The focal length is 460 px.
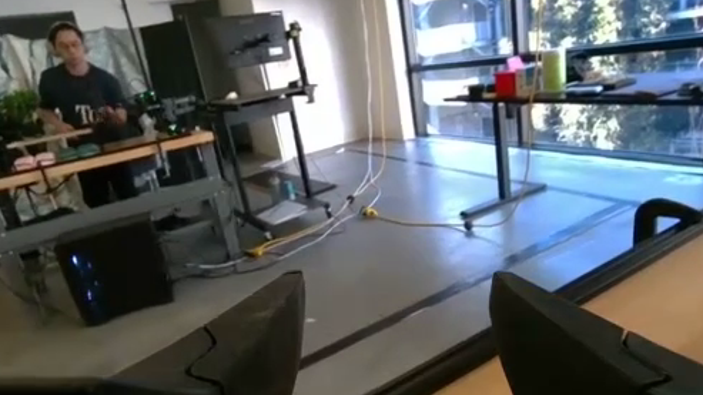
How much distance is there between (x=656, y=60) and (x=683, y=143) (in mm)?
576

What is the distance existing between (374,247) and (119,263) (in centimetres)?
133.0

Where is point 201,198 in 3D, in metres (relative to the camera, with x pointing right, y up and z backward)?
(-0.866, -0.010, -2.685)

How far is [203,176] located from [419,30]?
2.900 metres

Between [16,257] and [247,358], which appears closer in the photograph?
[247,358]

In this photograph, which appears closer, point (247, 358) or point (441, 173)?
point (247, 358)

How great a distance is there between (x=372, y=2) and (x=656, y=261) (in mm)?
4679

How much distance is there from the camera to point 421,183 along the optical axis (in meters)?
3.565

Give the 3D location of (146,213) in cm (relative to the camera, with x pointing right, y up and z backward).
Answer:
(-109.1, -8.5, -246.3)

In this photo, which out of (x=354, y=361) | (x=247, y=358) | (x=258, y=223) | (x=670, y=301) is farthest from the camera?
(x=258, y=223)

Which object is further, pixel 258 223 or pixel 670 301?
pixel 258 223

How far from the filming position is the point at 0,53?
10.976 ft

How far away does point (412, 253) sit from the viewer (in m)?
2.454

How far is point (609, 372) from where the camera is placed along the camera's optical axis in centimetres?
6.1

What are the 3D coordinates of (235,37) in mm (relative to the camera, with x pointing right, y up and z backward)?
(-716, 988, -2903)

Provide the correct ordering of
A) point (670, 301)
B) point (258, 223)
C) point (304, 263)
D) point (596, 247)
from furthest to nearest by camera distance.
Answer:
point (258, 223) > point (304, 263) > point (596, 247) > point (670, 301)

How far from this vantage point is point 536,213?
8.794 feet

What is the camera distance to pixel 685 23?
9.356 ft

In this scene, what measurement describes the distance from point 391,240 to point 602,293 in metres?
2.144

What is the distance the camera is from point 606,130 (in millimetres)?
3412

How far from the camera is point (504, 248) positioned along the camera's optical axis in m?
2.309

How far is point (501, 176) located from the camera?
2984mm

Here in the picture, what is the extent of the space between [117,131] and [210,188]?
572mm
